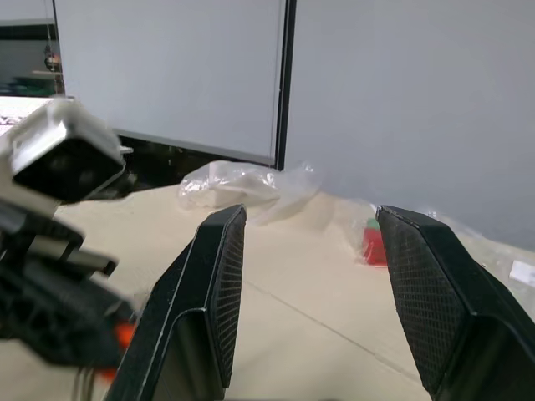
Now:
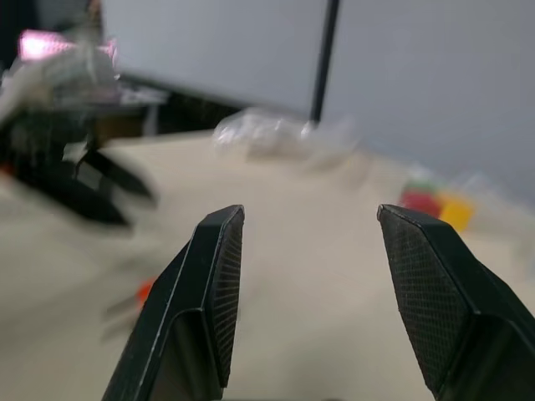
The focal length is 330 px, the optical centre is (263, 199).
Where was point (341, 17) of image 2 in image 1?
[295, 70]
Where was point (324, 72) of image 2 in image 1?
[284, 119]
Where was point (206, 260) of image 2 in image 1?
on the gripper
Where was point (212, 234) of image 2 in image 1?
on the gripper
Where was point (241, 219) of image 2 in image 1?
on the gripper
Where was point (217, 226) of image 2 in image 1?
on the gripper
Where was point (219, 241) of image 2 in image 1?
on the gripper
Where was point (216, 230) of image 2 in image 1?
on the gripper
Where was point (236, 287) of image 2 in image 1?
on the gripper
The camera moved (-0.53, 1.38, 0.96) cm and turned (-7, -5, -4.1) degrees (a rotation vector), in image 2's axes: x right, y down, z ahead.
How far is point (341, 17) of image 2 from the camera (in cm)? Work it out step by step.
Match in image 1: (295, 70)
Lens distortion: small
With the camera's turn undone = (295, 70) rotated by (7, 5, 4.1) degrees = (339, 23)
Parallax in y = 23 - 17 = 6 px, too small to triangulate
Depth by eye ≈ 89.0 cm
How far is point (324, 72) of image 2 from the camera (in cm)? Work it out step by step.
Match in image 1: (284, 119)
Lens distortion: small
With the camera's turn undone = (284, 119) rotated by (7, 5, 4.1) degrees = (322, 77)
Parallax in y = 77 - 72 = 5 px, too small to triangulate
Depth by eye ≈ 94.3 cm
